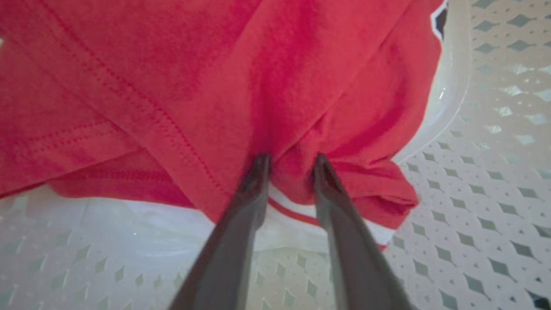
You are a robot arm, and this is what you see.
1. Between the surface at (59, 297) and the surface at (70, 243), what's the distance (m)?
0.025
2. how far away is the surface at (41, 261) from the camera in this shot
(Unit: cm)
10.4
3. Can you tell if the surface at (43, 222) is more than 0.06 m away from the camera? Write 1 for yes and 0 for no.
1
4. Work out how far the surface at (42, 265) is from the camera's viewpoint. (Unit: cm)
10.5
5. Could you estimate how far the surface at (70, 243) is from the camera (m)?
0.117
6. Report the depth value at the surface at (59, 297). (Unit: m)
0.104
